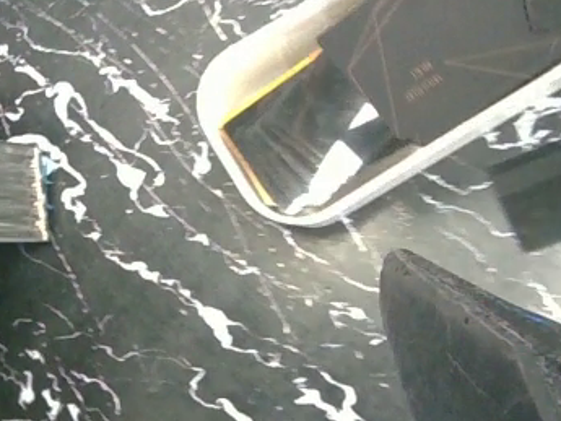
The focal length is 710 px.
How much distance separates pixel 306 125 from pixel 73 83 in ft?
0.604

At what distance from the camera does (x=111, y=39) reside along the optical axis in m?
0.463

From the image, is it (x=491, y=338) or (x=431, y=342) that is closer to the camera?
(x=491, y=338)

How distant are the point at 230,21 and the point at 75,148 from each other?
13.3cm

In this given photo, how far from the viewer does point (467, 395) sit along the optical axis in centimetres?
11.1

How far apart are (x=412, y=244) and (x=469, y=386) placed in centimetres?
32.2

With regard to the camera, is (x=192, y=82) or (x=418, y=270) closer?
(x=418, y=270)

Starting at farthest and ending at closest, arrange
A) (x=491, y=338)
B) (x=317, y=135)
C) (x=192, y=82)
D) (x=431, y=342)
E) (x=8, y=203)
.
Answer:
(x=192, y=82), (x=8, y=203), (x=317, y=135), (x=431, y=342), (x=491, y=338)

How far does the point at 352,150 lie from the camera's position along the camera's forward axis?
366 millimetres

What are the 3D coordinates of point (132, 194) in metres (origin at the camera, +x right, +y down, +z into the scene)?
(-0.097, -0.011, 0.452)

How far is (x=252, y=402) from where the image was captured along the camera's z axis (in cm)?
43.2

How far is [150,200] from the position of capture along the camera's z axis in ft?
1.478

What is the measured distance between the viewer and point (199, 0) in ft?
1.502

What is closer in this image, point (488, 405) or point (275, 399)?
point (488, 405)

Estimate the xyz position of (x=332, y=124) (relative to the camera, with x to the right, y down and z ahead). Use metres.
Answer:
(0.026, -0.045, 0.369)

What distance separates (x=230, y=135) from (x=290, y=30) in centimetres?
6.4

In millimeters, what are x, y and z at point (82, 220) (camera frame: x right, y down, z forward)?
(-132, 7, 455)

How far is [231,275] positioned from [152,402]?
0.094m

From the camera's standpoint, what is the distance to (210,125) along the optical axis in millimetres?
376

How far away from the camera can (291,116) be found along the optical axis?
0.373 metres

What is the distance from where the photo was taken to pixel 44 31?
0.469 meters

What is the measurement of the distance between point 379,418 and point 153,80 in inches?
9.89

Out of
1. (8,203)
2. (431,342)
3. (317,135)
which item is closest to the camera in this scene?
(431,342)
